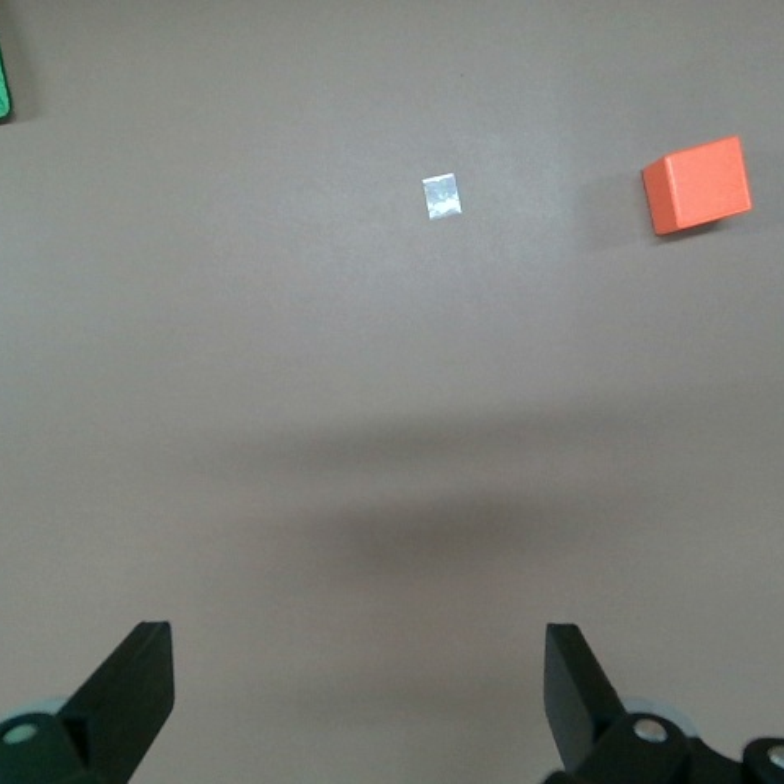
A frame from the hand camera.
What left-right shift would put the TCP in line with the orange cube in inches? Best guess: 8.1 inches right.
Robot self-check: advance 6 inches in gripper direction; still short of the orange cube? Yes.
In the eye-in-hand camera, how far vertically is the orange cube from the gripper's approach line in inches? It's 7.2 inches up.
